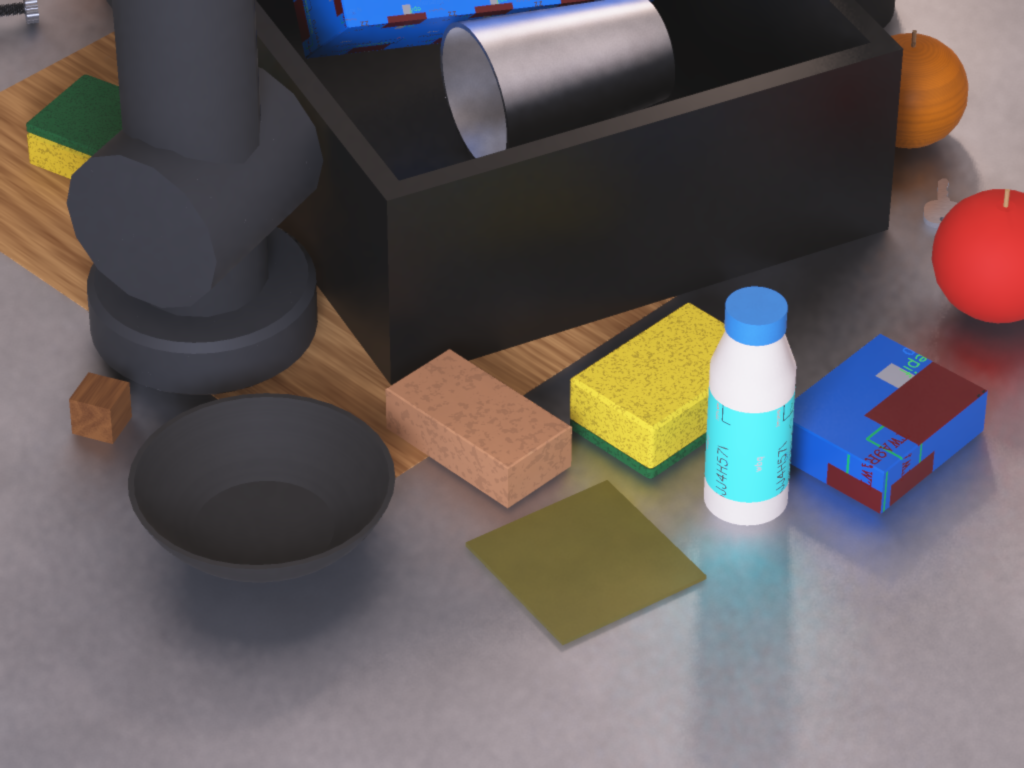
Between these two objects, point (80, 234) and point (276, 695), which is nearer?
point (276, 695)

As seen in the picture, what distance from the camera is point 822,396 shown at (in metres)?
1.99

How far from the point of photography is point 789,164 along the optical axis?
208.1 cm

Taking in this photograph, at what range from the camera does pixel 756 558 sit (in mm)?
1942

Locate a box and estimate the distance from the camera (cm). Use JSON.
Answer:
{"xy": [883, 422], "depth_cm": 197.8}

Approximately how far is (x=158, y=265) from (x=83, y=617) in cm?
19.5

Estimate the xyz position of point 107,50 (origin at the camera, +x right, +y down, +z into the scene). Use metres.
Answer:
(-0.234, -0.193, 2.274)

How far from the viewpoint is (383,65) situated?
225.8 cm

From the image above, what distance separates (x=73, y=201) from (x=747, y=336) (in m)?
0.36

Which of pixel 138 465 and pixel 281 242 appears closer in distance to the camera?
pixel 138 465

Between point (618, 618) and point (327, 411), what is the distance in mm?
188

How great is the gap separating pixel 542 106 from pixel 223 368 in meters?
0.24

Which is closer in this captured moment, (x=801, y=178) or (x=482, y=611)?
(x=482, y=611)

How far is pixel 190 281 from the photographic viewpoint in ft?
6.52

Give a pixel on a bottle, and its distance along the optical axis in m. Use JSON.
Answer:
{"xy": [750, 411], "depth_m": 1.913}

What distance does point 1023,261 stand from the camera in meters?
2.04

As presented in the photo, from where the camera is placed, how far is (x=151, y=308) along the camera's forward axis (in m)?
2.04

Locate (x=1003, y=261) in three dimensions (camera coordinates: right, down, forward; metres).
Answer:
(0.255, -0.064, 2.040)

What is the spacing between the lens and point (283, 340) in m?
2.03
